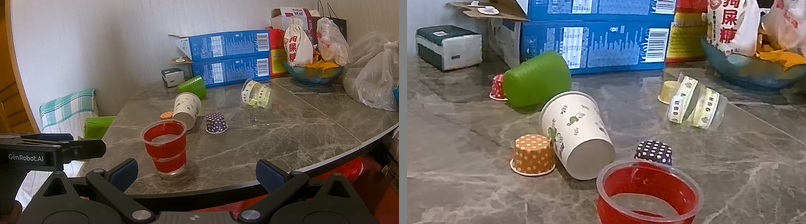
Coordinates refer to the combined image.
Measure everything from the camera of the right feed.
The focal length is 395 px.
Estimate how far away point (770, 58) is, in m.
0.65
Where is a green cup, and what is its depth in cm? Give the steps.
Location: (539, 79)
Edge pixels: (506, 98), (567, 67)
Span in pixels = sqrt((567 - 506)**2 + (98 - 67)**2) = 68 px
Actual span ~ 9.6 cm
Distance from the camera = focal length * actual span / span in pixels = 395 * 9.6 / 68 = 55.8 cm
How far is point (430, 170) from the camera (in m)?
0.38
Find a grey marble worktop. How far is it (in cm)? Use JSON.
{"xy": [447, 188], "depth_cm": 35.7}
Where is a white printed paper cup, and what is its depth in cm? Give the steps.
Location: (576, 133)
Edge pixels: (554, 150), (602, 120)
Span in pixels = sqrt((602 - 554)**2 + (150 - 120)**2) = 57 px
Actual span ~ 5.7 cm
Distance from the camera = focal length * actual span / span in pixels = 395 * 5.7 / 57 = 39.5 cm
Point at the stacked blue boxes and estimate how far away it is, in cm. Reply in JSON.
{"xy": [594, 22], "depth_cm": 65.9}
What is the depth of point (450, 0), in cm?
73.3
